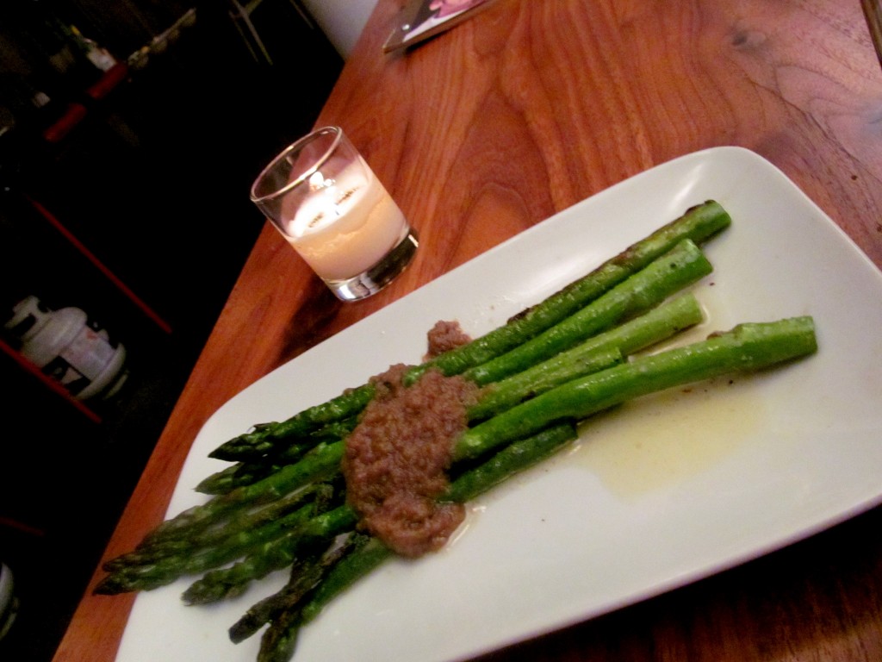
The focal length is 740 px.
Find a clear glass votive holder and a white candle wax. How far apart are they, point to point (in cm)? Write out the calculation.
Clear glass votive holder: pixel (335, 215), depth ≈ 31.6 cm
White candle wax: pixel (345, 223), depth ≈ 31.6 cm
Difference in the image plane ≈ 0.6 cm
Depth difference = 31.6 - 31.6 = 0.0 cm
Straight-line distance = sqrt(difference in the image plane^2 + depth difference^2) = sqrt(0.6^2 + 0.0^2) = 0.6 cm
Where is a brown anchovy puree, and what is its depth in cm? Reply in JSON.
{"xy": [407, 457], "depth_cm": 24.8}
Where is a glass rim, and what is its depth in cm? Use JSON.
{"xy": [306, 172], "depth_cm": 31.0}
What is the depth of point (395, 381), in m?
0.27
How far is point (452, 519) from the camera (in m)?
0.24
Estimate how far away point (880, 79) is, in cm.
27.8
